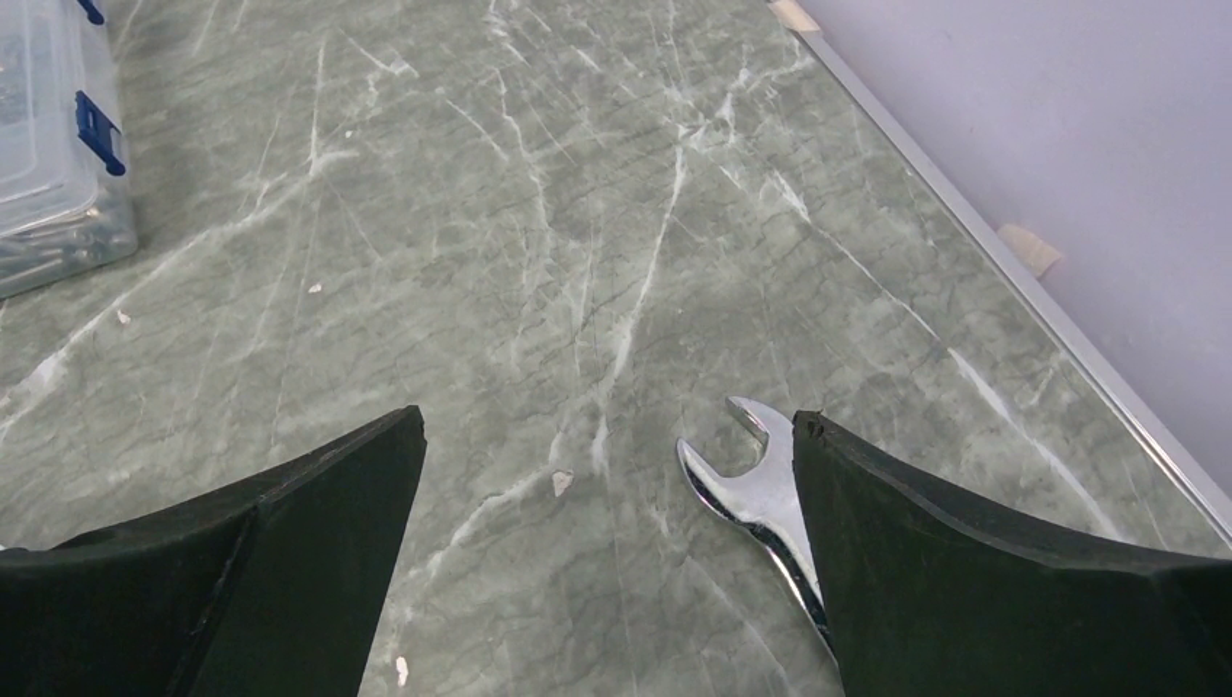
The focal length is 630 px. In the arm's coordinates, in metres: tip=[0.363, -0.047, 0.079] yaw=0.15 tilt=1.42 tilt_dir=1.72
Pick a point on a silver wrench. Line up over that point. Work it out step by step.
Silver wrench: pixel (754, 500)
Where the gripper would land: (617, 515)
Gap right in the picture: about 0.045 m
Gap up in the picture: about 0.002 m
Picture right, in the arm's axes = (cos(yaw), sin(yaw)) = (cos(0.15), sin(0.15)) = (0.989, 0.149)
Picture up, in the arm's axes = (-sin(yaw), cos(yaw)) = (-0.149, 0.989)
Move = gap right * picture right + gap up * picture up = 0.045 * (0.989, 0.149) + 0.002 * (-0.149, 0.989) = (0.044, 0.009) m
Target = tip + move = (0.363, -0.047) + (0.044, 0.009) = (0.407, -0.038) m
Distance to move = sqrt(0.044^2 + 0.009^2) = 0.045 m
Lined up already (within 0.02 m)? 0.045 >= 0.02, so no
